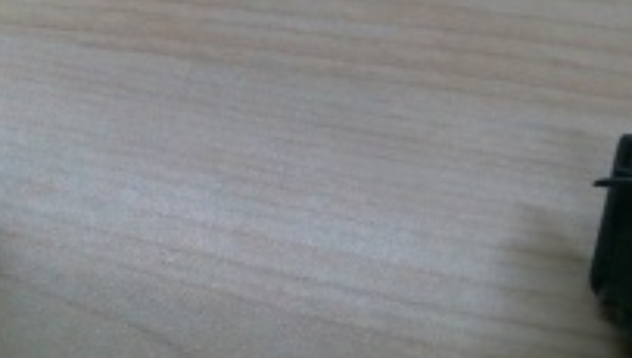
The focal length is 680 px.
Query: Between the spot at 614,7 and the spot at 231,231, which is nearer the lens?
Result: the spot at 231,231
Query: In this picture, how far from the camera is the spot at 561,91 in centimeters?
Result: 11.7 cm
Query: Depth reading at the spot at 23,23 in centimeters?
Result: 10.7 cm
Query: is the spot at 132,94 further away than 4 cm from cam
Result: yes
